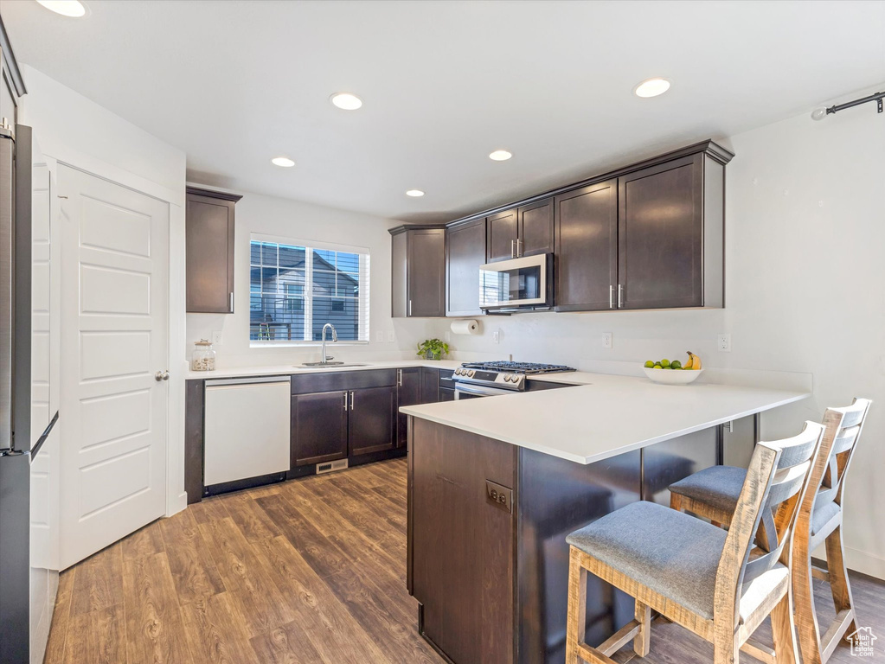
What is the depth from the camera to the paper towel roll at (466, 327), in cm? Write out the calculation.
Edges: (450, 328), (479, 326)
Actual span parallel to the image plane: about 31.0 cm
Span in pixels = sqrt((479 - 450)^2 + (328 - 326)^2) = 29 px
Focal length: about 440 px
Depth = focal length * actual span / span in pixels = 440 * 31.0 / 29 = 470.3 cm
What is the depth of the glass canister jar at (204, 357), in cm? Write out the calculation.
Edges: (203, 339), (203, 371)
Actual span parallel to the image plane: about 25.7 cm
Span in pixels = 371 - 339 = 32 px
Depth = focal length * actual span / span in pixels = 440 * 25.7 / 32 = 353.4 cm
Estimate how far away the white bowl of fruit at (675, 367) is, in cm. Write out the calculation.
Edges: (645, 375), (701, 361)
Actual span parallel to the image plane: about 35.7 cm
Span in pixels = sqrt((701 - 645)^2 + (375 - 361)^2) = 58 px
Depth = focal length * actual span / span in pixels = 440 * 35.7 / 58 = 270.8 cm
